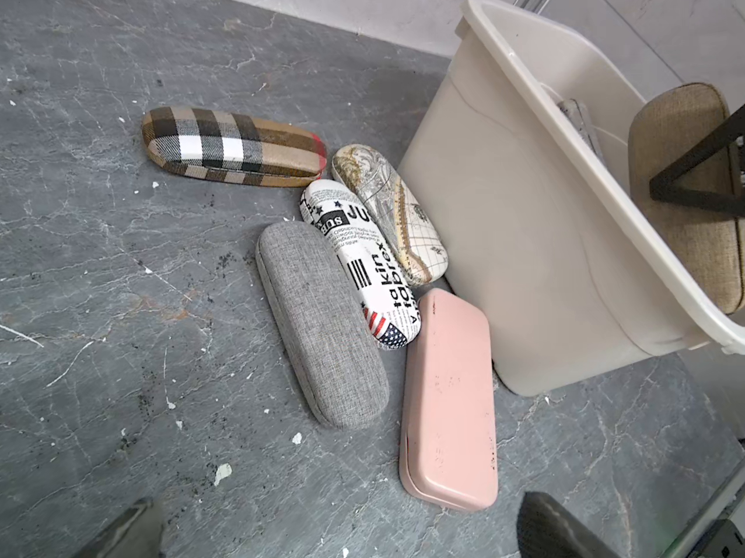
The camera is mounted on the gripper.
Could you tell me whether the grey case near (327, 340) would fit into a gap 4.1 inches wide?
Yep.
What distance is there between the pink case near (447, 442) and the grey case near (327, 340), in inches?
4.4
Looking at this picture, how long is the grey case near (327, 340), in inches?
6.2
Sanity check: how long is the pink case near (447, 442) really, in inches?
6.5
